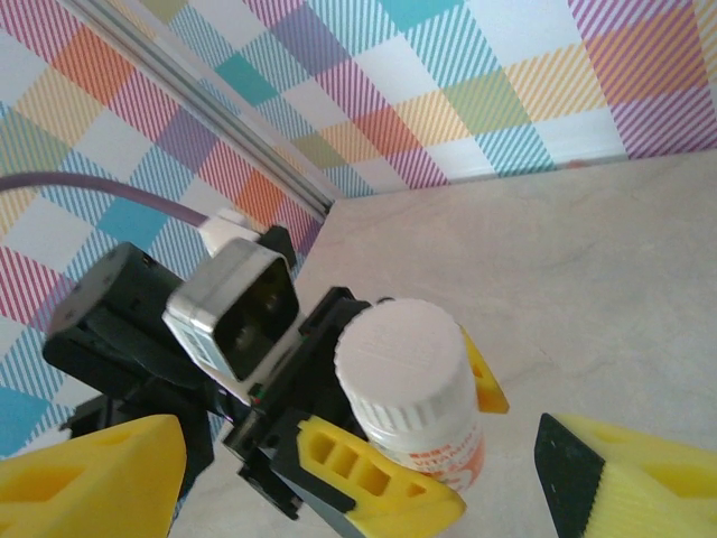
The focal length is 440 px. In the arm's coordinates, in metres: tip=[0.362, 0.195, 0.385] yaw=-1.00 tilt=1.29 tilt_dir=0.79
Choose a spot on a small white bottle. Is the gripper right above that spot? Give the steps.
Small white bottle: pixel (404, 374)
Going straight down, the gripper lands: below the picture
Offset right in the picture ≈ -0.003 m
Offset up in the picture ≈ 0.028 m
Picture right, in the arm's axes = (cos(yaw), sin(yaw)) = (cos(-1.00), sin(-1.00)) = (0.540, -0.841)
Picture up, in the arm's axes = (-sin(yaw), cos(yaw)) = (0.841, 0.540)
Move = offset right × picture right + offset up × picture up = -0.003 × (0.540, -0.841) + 0.028 × (0.841, 0.540) = (0.022, 0.018) m
Target = tip + move = (0.362, 0.195) + (0.022, 0.018) = (0.384, 0.213) m
Length of the move = √(0.022² + 0.018²) = 0.028 m
Lined up (within 0.02 m)? 0.028 ≥ 0.02, so no
